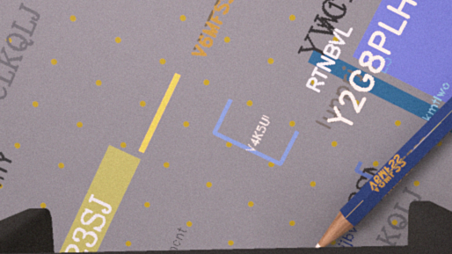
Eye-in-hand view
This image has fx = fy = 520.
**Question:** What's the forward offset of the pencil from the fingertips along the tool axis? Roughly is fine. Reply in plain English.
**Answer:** 9 centimetres from the fingertips.

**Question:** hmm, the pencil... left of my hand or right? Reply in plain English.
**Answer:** Right, that's it.

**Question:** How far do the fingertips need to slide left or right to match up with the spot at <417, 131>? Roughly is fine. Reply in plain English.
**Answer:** 7 centimetres right or so.

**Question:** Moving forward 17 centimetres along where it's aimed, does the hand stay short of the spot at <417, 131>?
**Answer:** no

